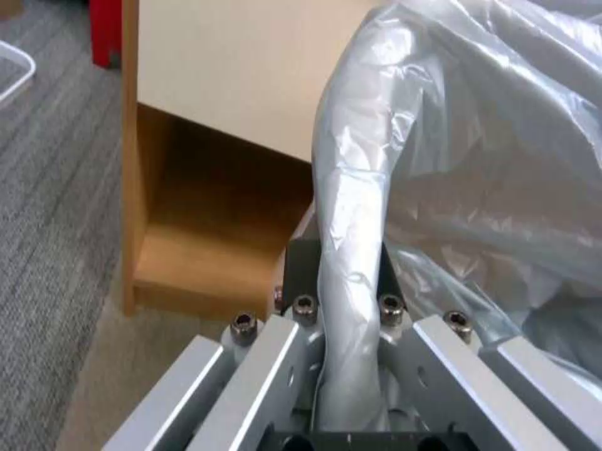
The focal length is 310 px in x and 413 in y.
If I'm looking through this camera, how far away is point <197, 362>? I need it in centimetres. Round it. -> 8
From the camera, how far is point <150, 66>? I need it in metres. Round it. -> 0.25
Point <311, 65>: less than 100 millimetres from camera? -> No
